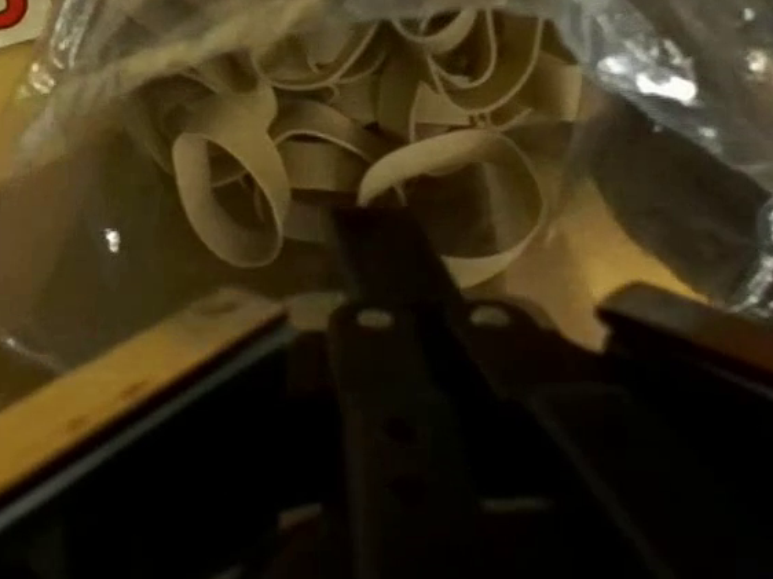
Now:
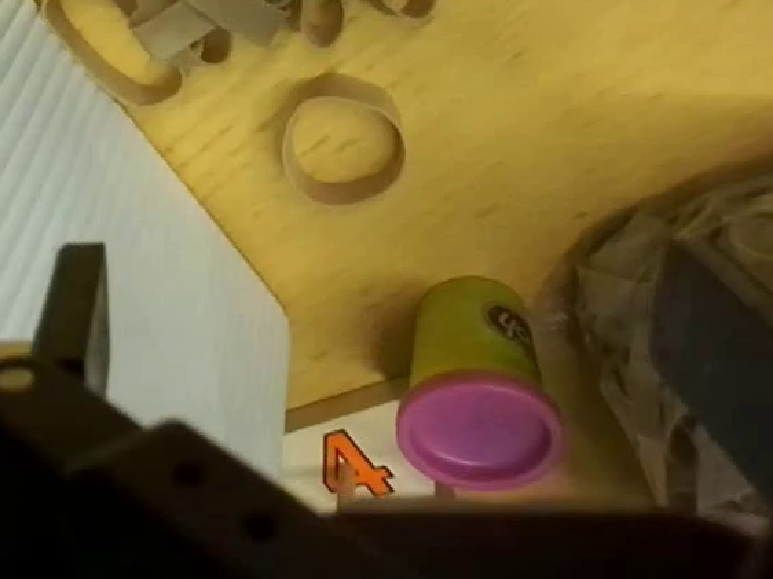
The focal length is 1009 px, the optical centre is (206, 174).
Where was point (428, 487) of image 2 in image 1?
out of view
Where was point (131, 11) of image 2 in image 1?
out of view
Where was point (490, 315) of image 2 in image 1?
out of view
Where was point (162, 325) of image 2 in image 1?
out of view
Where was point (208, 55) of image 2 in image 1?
out of view
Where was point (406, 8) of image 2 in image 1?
out of view
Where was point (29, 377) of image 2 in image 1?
on the gripper
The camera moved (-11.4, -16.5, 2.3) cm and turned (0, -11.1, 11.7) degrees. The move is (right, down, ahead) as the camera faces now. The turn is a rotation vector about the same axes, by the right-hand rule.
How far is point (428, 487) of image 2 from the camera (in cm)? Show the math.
Match in image 1: out of view, so can't triangulate
Depth ≈ 40.4 cm
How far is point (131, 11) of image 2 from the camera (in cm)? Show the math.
Match in image 1: out of view, so can't triangulate
Depth ≈ 30.9 cm
